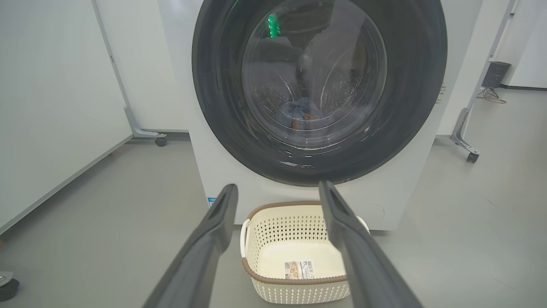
How far away from the viewer does pixel (x=166, y=76) sit in millimetres?
970 millimetres
Distance of pixel (x=439, y=31) from camera < 200 millimetres? True or false?
false
How far back from the lens is the door at (x=410, y=106) in millimetres?
407 millimetres
Tell me the distance between pixel (x=207, y=31) and the door at (x=410, y=106). I need it in millimetres.
411 millimetres
Depth check: is pixel (x=207, y=31) in front of pixel (x=133, y=11) from the camera's point of view? True or false?
true
Estimate how far from the lens pixel (x=179, y=214) is. I need it in millimetres.
656 millimetres
How far from the camera would you say pixel (x=427, y=86) is in millimetres?
378 millimetres
I want to know how far pixel (x=439, y=31) is from pixel (x=427, y=86). I need it in millimetres.
90 millimetres
